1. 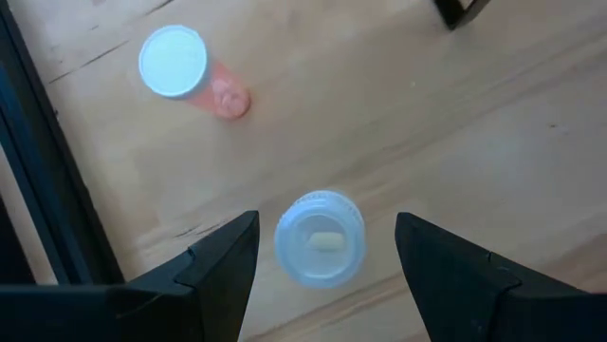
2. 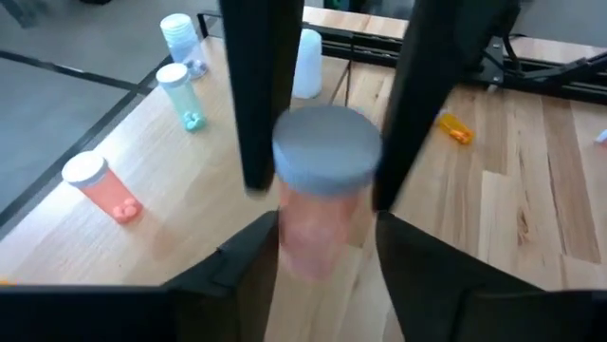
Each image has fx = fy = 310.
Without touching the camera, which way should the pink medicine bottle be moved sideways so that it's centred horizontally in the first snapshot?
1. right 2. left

1

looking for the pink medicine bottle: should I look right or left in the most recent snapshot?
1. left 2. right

1

